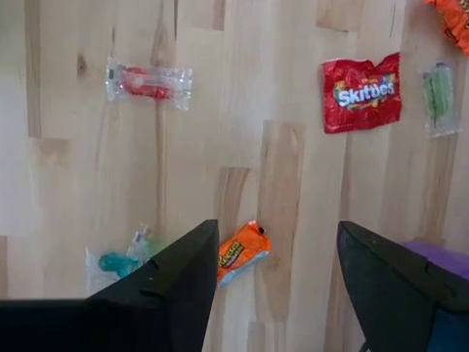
Measured along the approach axis, the fingertips are short of the candy at (362, 102) by 214 millimetres.
The lateral and vertical move bringing the gripper in line with the candy at (362, 102) is 96 millimetres to the right and 21 millimetres up.
The distance from the fingertips to the small orange packet at (244, 248) is 211 millimetres.
